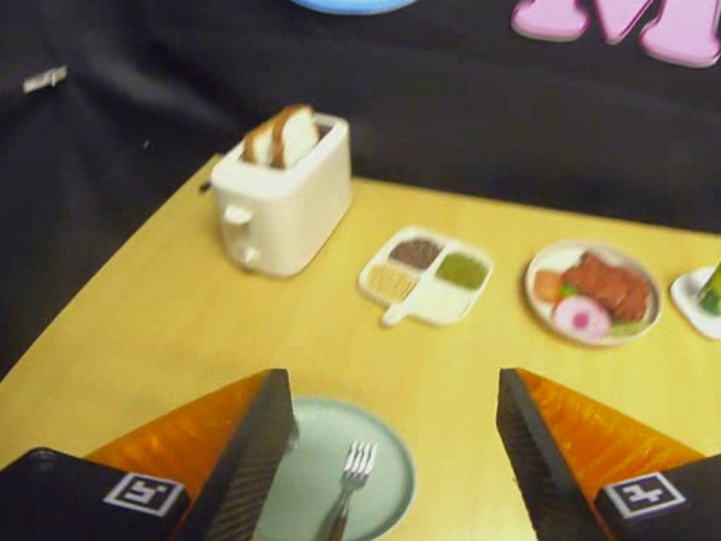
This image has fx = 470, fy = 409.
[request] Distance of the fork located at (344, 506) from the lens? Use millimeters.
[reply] 406 mm
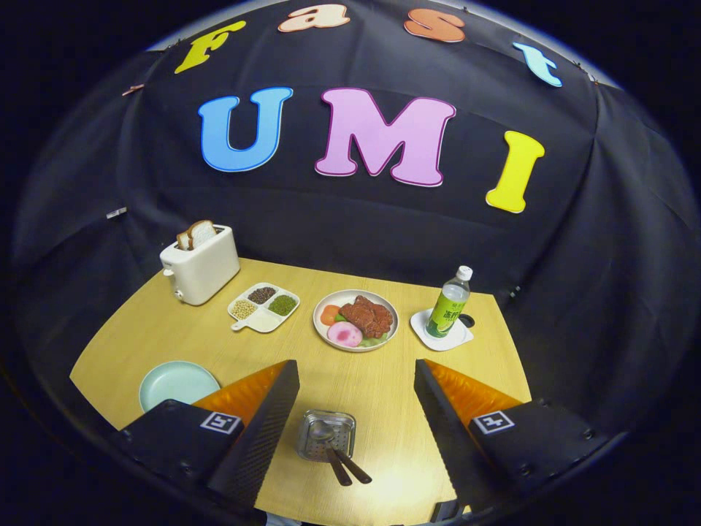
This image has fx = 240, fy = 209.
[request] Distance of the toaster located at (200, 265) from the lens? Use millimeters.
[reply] 528 mm
